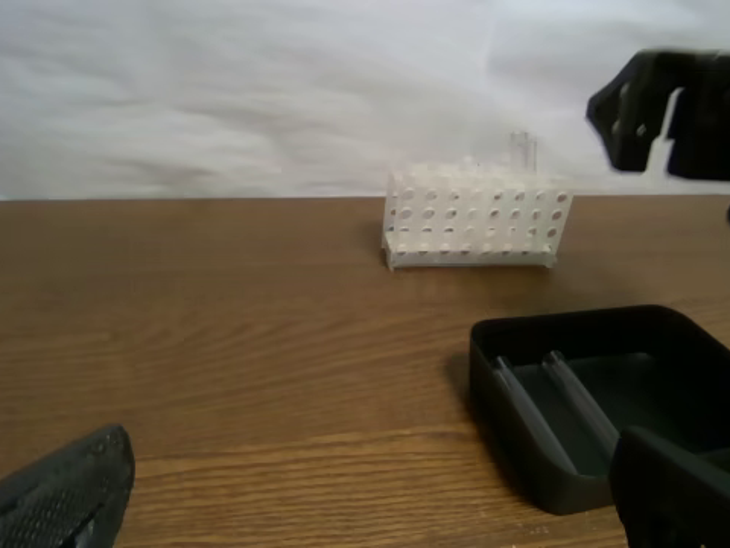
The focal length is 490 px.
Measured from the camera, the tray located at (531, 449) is 27.3 cm away.
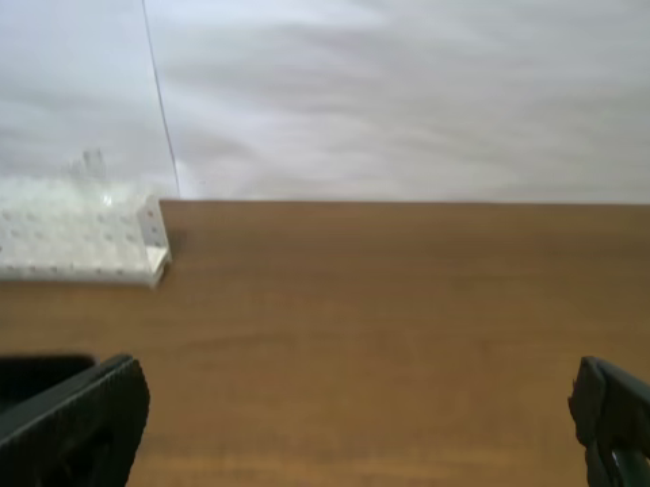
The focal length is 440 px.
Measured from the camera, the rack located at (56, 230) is 44.3 cm away.
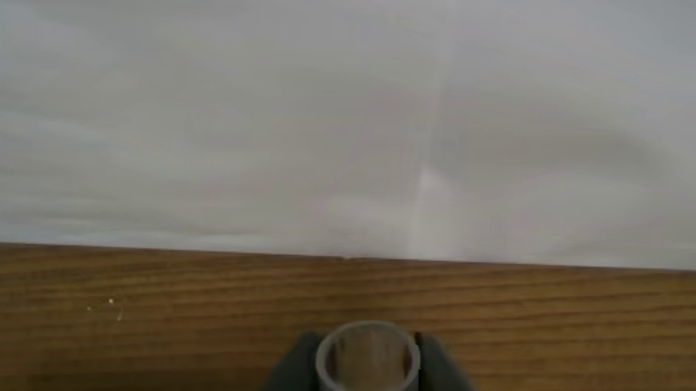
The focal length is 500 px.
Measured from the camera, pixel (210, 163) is 25.0 cm away.
